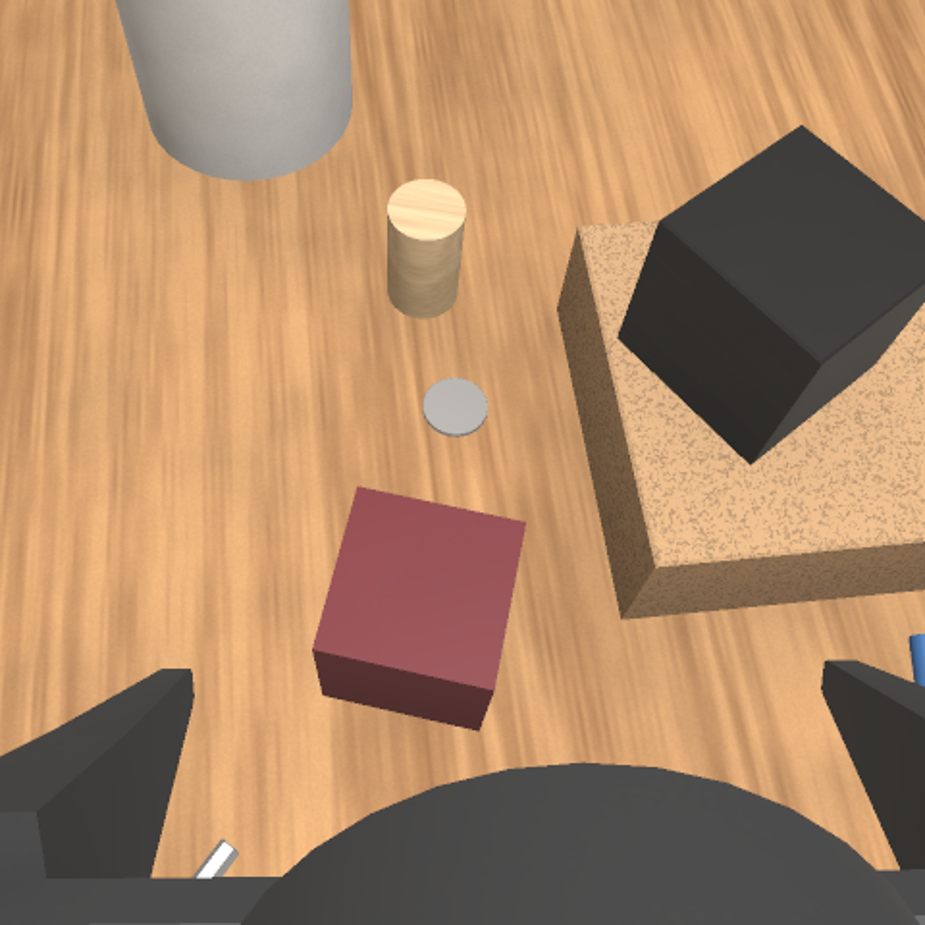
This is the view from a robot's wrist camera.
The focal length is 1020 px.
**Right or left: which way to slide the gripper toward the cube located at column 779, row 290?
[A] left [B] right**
B

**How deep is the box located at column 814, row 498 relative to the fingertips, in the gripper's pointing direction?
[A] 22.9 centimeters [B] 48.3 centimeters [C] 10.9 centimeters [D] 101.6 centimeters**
C

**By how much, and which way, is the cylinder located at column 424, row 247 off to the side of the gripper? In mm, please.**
left: 11 millimeters

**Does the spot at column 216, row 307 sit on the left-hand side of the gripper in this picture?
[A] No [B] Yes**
B

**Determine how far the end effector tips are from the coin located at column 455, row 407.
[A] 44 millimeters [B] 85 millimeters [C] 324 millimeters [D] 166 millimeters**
D

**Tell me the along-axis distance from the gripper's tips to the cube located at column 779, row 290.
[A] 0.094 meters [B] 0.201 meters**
A

